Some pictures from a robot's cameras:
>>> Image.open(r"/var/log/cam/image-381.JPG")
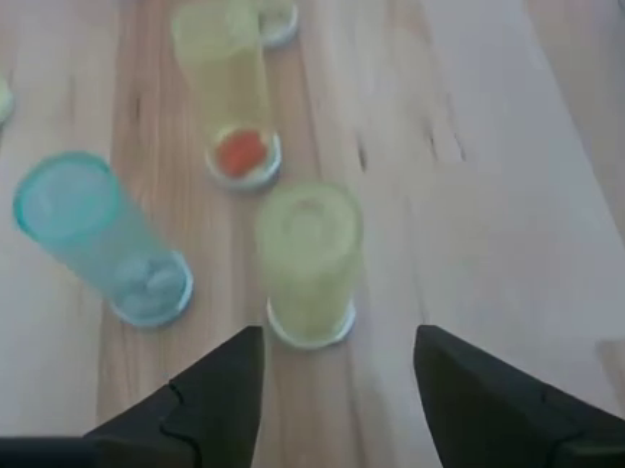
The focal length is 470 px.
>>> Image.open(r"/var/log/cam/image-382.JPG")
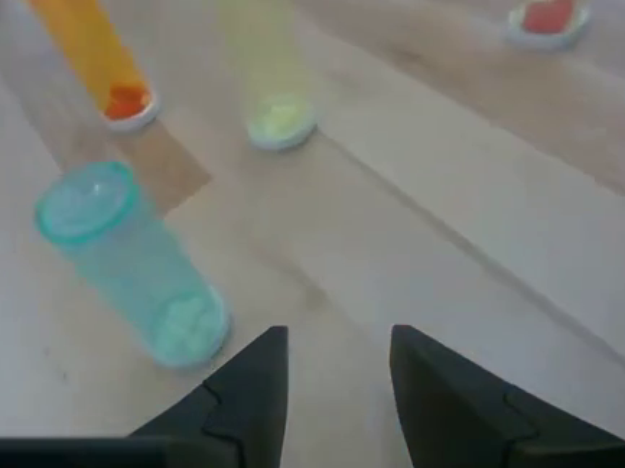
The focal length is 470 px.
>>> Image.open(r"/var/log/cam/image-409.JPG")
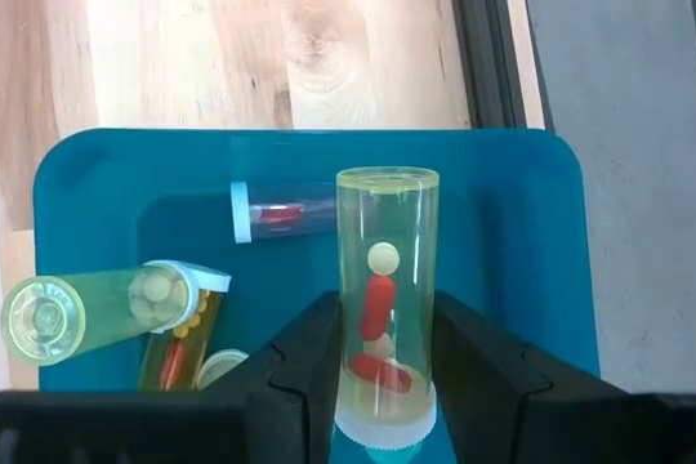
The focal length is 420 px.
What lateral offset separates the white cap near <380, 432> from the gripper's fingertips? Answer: Left 0.2 cm
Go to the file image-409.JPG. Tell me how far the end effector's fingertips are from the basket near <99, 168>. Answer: 10.3 cm
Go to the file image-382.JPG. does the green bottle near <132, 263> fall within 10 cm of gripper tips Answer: Yes
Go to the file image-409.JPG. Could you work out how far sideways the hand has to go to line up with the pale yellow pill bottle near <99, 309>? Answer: Left 7.8 cm
